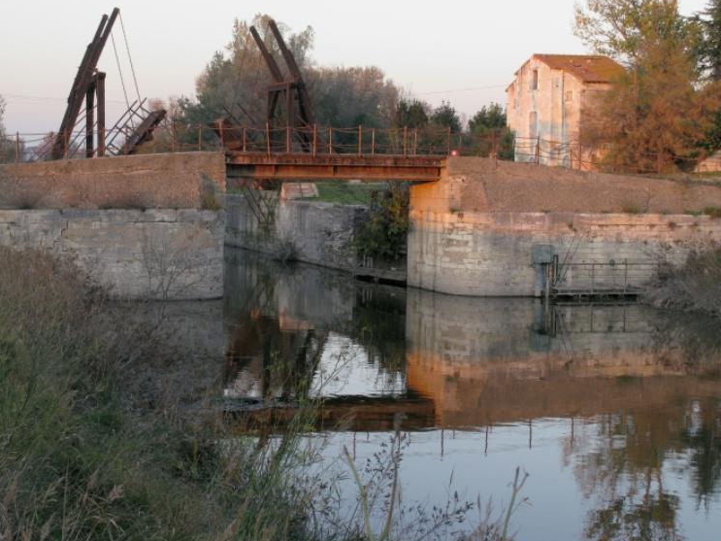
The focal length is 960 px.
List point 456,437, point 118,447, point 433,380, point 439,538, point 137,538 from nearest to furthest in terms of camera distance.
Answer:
1. point 137,538
2. point 118,447
3. point 439,538
4. point 456,437
5. point 433,380

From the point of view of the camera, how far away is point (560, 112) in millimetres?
53904

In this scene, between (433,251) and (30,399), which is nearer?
(30,399)

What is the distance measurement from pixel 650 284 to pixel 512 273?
4089 millimetres

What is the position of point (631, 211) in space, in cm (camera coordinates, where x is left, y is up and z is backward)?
(-798, 175, -2831)

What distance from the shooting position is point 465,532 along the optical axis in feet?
29.6

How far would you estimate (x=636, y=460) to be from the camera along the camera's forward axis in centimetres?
1205

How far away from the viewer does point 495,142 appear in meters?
28.8

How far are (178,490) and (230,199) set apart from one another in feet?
125

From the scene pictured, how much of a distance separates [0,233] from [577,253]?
15.8 meters

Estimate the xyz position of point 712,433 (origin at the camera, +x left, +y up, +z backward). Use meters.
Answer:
(-4.94, -2.29, -13.49)

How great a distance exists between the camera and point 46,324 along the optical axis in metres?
9.42

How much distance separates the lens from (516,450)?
12648 millimetres

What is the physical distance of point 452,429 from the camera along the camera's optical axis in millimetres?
13645

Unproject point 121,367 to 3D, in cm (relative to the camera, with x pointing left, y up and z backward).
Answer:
(269, -109, -1080)

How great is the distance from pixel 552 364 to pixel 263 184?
26548 millimetres

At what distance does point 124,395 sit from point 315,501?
10.3ft

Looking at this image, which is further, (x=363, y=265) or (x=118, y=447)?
(x=363, y=265)

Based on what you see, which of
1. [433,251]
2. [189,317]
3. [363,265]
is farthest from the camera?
[363,265]

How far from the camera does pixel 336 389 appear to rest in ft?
51.0

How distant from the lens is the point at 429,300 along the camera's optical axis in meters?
27.5

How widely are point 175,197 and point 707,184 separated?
52.4ft

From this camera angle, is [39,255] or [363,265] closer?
[39,255]
